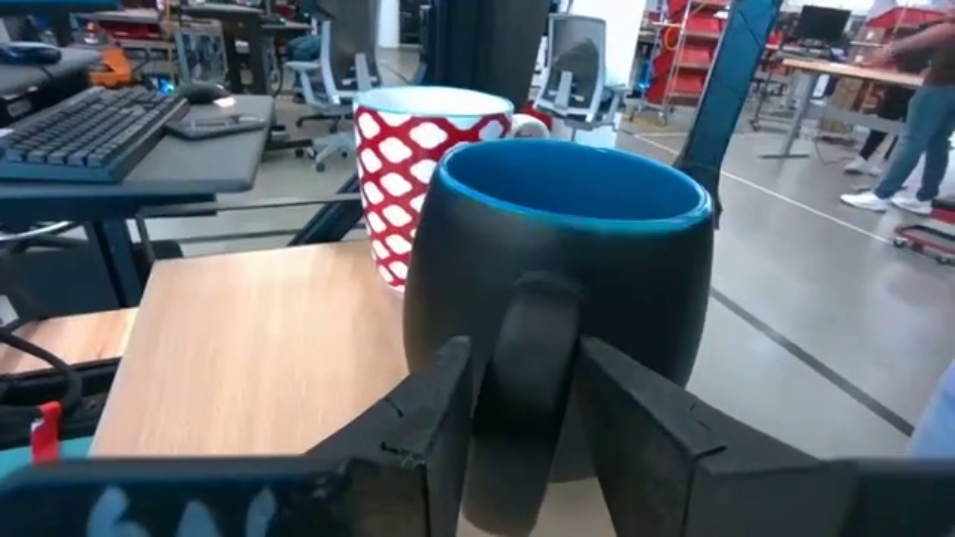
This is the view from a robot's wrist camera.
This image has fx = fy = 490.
tool-frame move to the dark blue mug near x=560, y=291: right by 0.8 centimetres, then up by 1.3 centimetres, then forward by 0.8 centimetres
